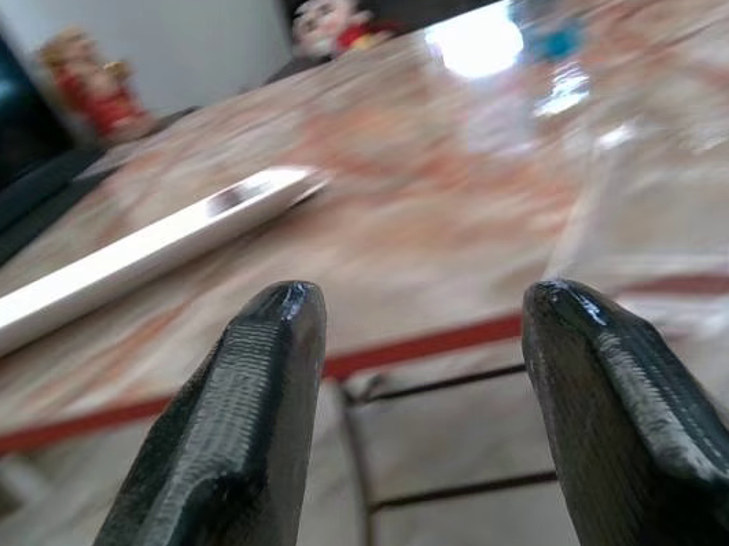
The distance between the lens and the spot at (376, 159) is 19.6 inches.
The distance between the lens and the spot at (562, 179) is 13.9 inches.
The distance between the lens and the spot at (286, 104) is 33.2 inches.
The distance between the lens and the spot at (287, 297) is 3.5 inches.
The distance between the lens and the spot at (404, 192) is 16.5 inches.
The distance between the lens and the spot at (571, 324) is 3.2 inches.
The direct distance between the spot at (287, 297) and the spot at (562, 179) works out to 12.1 inches.
